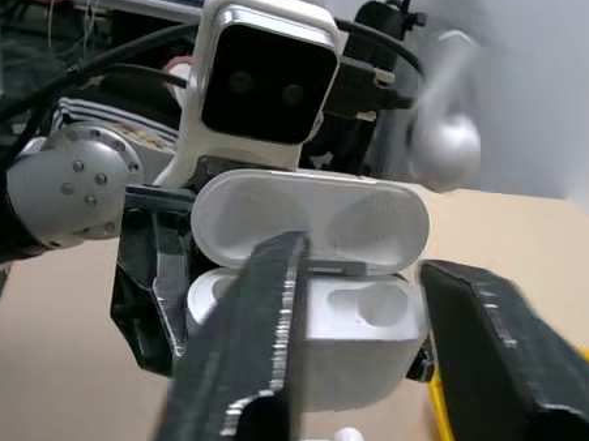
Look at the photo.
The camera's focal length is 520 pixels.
- I want to know how far the spot at pixel (351, 180) is from the camera. [cm] Return JSON.
- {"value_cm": 12.5}
- What's the spatial distance between the spot at pixel (351, 180) and the spot at pixel (157, 205)? [cm] Return JSON.
- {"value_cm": 7.2}
- Quick one: depth of the spot at pixel (583, 218)? [cm] Return JSON.
- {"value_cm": 80.1}
- Is the spot at pixel (157, 205) less than 10 centimetres from the camera? Return JSON.
- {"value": false}
